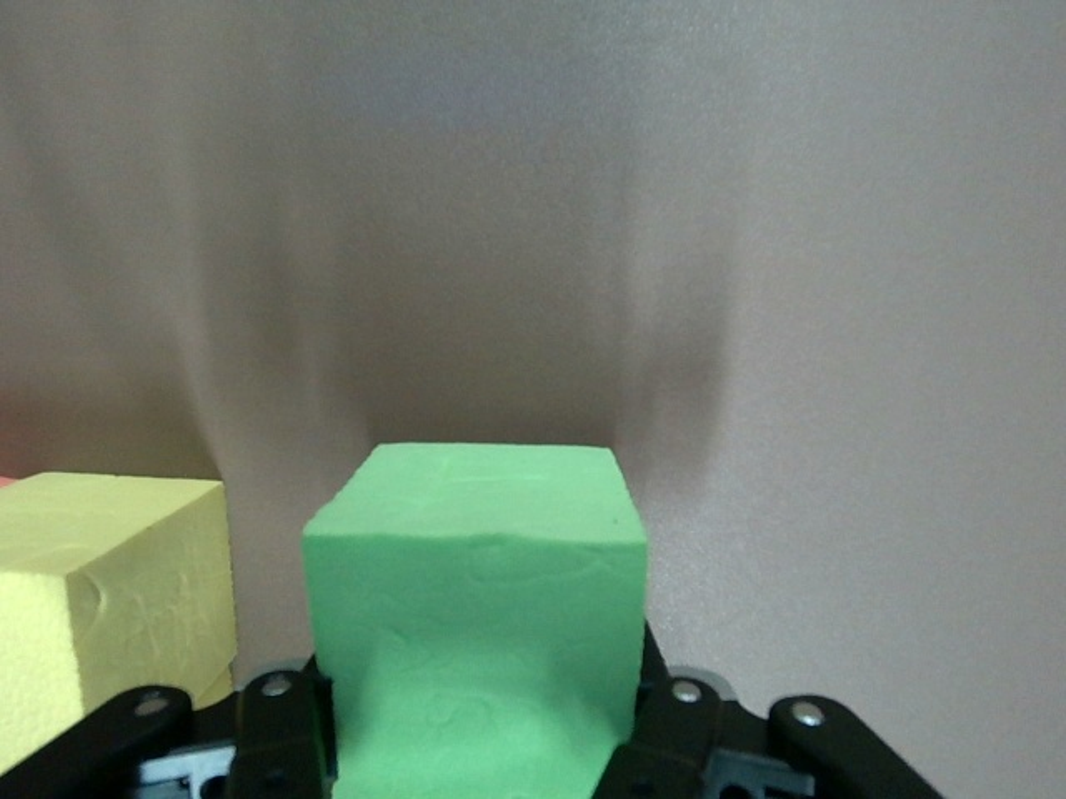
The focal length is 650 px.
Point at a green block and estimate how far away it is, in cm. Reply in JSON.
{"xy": [475, 570], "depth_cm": 10.7}
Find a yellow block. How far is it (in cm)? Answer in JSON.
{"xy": [117, 581], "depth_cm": 15.1}
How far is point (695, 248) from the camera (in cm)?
17.1
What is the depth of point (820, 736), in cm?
10.0
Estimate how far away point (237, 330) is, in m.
0.185
